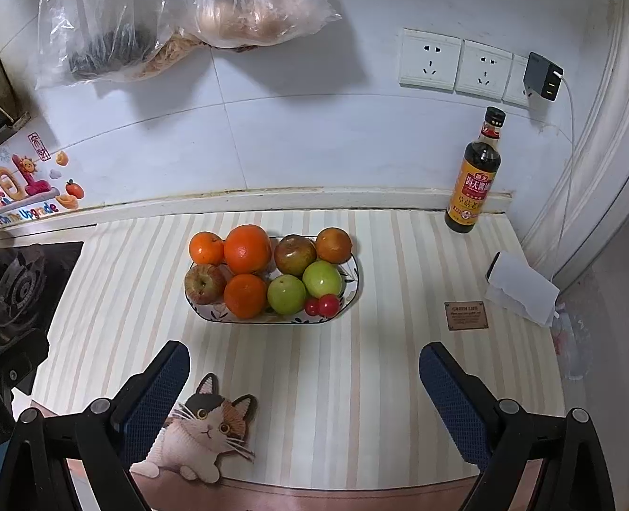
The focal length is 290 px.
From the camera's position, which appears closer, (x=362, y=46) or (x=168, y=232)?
(x=362, y=46)

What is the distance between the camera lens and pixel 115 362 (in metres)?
0.389

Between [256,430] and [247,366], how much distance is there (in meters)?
0.095

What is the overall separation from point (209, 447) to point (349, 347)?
0.245m

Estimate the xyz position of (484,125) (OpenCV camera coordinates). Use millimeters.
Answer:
(262, -200, 364)

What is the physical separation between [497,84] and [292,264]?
0.430 meters

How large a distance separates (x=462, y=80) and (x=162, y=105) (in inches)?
18.43

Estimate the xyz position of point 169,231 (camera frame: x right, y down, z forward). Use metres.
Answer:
(-0.301, -0.052, 0.557)

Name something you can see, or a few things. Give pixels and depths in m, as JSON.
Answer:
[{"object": "dark sauce bottle", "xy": [473, 177], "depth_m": 0.413}, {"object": "oval patterned bowl", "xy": [353, 272], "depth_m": 0.447}]

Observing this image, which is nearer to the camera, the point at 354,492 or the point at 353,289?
the point at 354,492

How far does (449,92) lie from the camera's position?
0.359 metres

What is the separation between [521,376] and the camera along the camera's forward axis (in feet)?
1.130

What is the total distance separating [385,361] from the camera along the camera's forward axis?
386mm

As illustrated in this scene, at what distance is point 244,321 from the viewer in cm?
40.8

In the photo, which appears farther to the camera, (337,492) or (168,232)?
(168,232)

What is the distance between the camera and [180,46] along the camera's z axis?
277 mm

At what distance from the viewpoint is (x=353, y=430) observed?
331 mm

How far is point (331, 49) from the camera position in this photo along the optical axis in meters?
0.326
